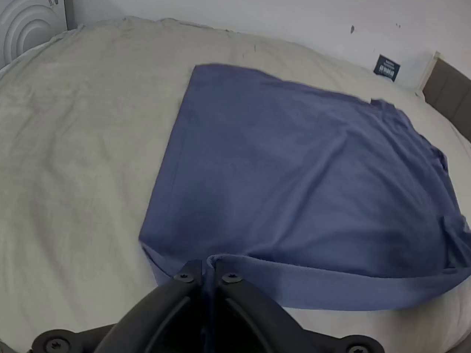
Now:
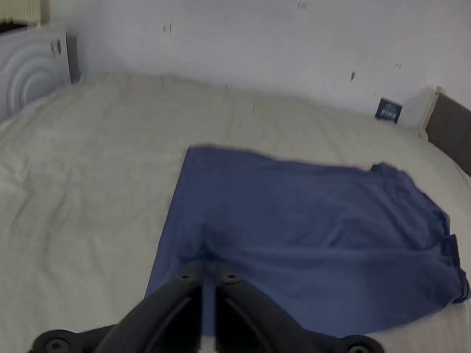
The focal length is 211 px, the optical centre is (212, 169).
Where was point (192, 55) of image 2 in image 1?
[193, 0]
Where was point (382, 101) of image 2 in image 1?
[381, 57]
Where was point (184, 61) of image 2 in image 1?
[184, 7]
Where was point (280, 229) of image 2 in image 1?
[287, 129]
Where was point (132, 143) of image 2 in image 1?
[138, 64]
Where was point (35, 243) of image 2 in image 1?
[39, 147]
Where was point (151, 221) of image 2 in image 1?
[161, 117]
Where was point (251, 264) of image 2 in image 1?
[263, 153]
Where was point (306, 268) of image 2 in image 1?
[316, 163]
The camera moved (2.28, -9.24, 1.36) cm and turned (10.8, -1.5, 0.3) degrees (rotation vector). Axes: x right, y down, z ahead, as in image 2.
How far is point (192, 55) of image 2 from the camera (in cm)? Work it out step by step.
Match in image 1: (193, 0)
Lens distortion: too large to triangulate
Depth by eye ≈ 98.0 cm
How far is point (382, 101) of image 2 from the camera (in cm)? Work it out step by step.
Match in image 1: (381, 57)
Lens distortion: too large to triangulate
Depth by eye ≈ 89.7 cm
